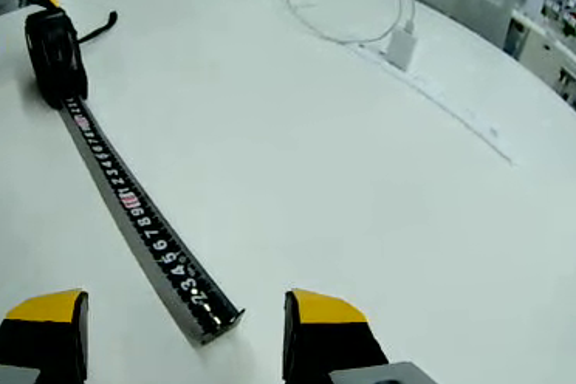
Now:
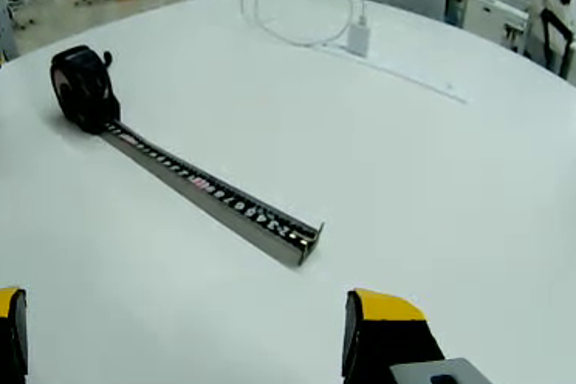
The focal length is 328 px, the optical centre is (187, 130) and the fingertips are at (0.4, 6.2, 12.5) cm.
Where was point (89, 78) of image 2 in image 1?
[52, 46]
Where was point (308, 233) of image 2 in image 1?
[227, 310]
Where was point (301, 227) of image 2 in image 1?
[221, 299]
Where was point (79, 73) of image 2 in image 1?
[43, 40]
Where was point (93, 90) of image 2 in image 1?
[54, 61]
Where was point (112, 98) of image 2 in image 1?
[81, 70]
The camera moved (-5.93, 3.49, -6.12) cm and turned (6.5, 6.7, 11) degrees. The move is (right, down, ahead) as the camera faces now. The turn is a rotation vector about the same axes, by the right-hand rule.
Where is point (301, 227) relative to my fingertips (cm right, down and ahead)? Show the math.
Same point in image 1: (221, 299)
Lens distortion: large, but it mostly cancels out here
Without the rotation = (221, 299) rotated by (-6.5, -6.7, -11) degrees = (221, 340)
Shift in y = 340 - 227 = 113 px
Pixels from centre = 340 - 130 = 210 px
Depth = (focal length * move down - pixels from centre * move ahead) / shift = (328 * 3.49 - 210 * (-6.12)) / 113 = (1144.72 - (-1285.2)) / 113 = 2429.92 / 113 = 21.5 cm
Right of the camera ≈ 8.0 cm
Down from the camera ≈ 6.8 cm
From the fingertips = (right, down, depth) - fingertips = (8.0, 6.8, 21.5) - (0.4, 6.2, 12.5) = (7.6, 0.6, 9.0) cm
If I closed now, would that point be between the fingertips? no
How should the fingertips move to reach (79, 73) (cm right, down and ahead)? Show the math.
Same point in image 1: (43, 40)
Lens distortion: too large to triangulate
Depth ≈ 31.9 cm
Right of the camera ≈ -11.0 cm
Down from the camera ≈ -5.9 cm
From the fingertips = (right, down, depth) - fingertips = (-11.0, -5.9, 31.9) - (0.4, 6.2, 12.5) = (-11.4, -12.1, 19.4) cm
If I closed now, would that point be between the fingertips? no
